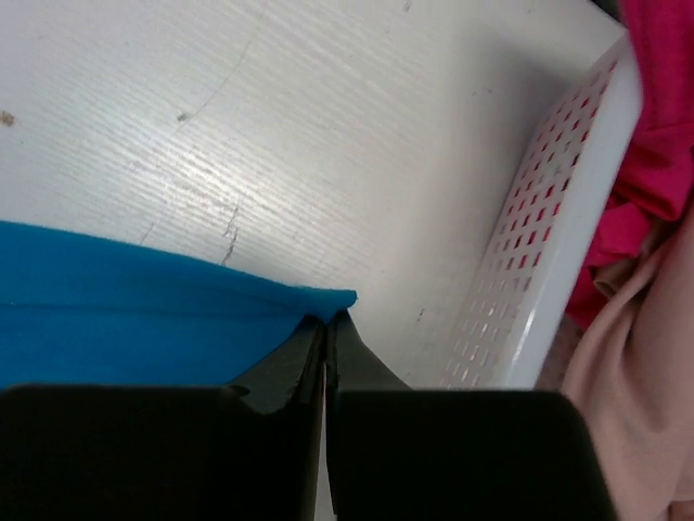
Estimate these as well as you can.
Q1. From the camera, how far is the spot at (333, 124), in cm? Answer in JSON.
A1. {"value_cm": 22}

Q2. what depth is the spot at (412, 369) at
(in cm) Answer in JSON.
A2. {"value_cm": 23}

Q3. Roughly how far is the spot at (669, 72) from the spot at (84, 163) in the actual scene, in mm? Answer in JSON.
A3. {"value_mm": 227}

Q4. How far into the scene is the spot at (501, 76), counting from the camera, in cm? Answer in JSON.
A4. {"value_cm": 24}

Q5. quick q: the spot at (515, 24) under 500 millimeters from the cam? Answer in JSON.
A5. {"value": true}

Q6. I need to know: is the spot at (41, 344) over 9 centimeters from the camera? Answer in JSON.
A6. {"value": true}

